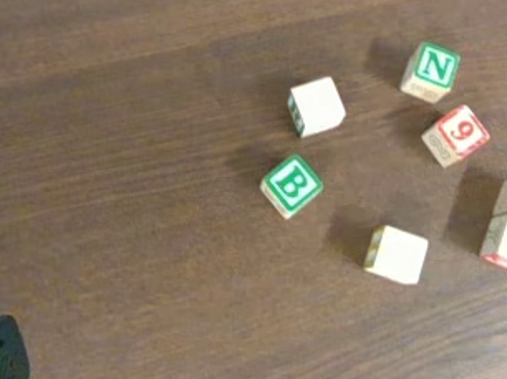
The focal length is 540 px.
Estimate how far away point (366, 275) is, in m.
0.38
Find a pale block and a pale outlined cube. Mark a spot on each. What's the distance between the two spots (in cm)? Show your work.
Pale block: at (396, 254), depth: about 35.8 cm
Pale outlined cube: at (429, 76), depth: about 39.3 cm
Gap across the image: about 12.7 cm
Depth gap = 39.3 - 35.8 = 3.5 cm
Total distance = sqrt(gap across the image^2 + depth gap^2) = sqrt(12.7^2 + 3.5^2) = 13.2 cm
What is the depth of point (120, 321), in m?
0.36
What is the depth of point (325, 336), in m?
0.37
